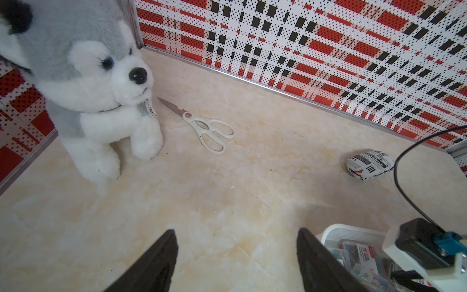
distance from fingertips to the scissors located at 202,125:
12.0 in
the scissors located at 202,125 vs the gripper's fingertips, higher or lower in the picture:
higher
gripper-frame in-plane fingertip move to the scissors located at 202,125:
3.1 in left and 1.8 in down
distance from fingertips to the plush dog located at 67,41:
7.8 in
